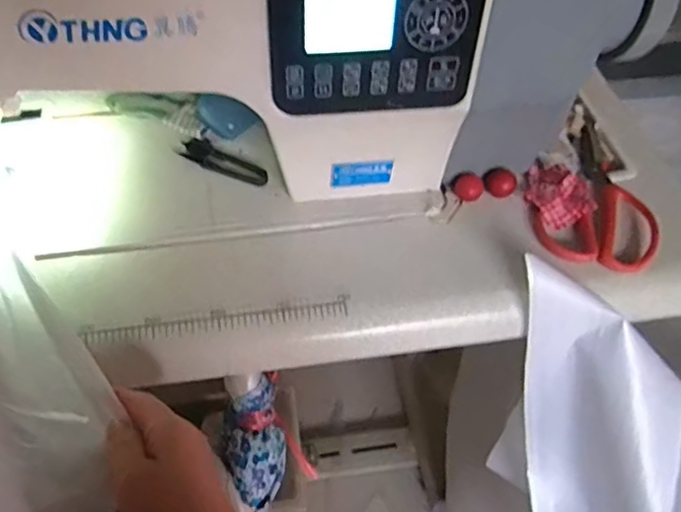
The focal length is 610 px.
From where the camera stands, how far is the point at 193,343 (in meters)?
0.471

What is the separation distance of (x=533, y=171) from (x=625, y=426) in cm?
23.8

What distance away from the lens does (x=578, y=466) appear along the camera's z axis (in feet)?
1.913

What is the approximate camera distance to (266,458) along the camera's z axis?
2.157 feet

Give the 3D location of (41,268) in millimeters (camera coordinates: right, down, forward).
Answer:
(-247, 11, 492)

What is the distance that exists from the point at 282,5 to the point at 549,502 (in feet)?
1.692

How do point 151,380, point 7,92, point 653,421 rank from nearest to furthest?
point 7,92
point 151,380
point 653,421

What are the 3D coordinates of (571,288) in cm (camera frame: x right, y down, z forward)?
(18.3, 2.6, 49.6)

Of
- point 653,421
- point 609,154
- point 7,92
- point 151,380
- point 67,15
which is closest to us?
point 67,15

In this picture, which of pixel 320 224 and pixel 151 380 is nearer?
pixel 151 380

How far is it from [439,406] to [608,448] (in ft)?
2.031

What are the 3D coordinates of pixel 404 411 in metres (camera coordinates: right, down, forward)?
(0.122, 0.302, 1.198)

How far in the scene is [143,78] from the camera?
42.8cm

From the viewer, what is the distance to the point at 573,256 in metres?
0.533

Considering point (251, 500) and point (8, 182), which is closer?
point (8, 182)

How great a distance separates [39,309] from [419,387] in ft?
2.786

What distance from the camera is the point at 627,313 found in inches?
20.98

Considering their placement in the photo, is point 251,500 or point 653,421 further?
point 251,500

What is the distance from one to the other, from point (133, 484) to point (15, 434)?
0.101m

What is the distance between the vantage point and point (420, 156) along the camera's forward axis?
20.86 inches

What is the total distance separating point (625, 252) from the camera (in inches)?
21.56

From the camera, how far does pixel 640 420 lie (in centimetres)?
53.0

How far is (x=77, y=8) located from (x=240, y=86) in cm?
11.8
